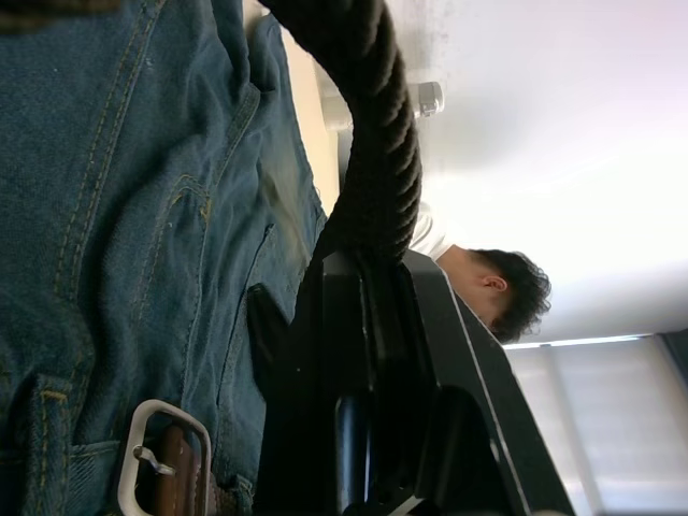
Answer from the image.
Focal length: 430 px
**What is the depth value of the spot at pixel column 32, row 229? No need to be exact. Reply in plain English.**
13 cm or so.

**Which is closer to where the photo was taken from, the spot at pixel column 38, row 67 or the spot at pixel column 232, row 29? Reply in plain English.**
Pretty sure it's the spot at pixel column 38, row 67.

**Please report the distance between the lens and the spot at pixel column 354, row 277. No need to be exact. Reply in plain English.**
Around 7 cm.

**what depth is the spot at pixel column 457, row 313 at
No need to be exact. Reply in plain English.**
7 cm.

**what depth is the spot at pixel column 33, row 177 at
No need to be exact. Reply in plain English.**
Close to 13 cm.

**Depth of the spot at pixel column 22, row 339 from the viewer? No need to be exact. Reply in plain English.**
Estimated at 12 cm.

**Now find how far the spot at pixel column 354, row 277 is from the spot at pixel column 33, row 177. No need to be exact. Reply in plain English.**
Looks like 12 cm.

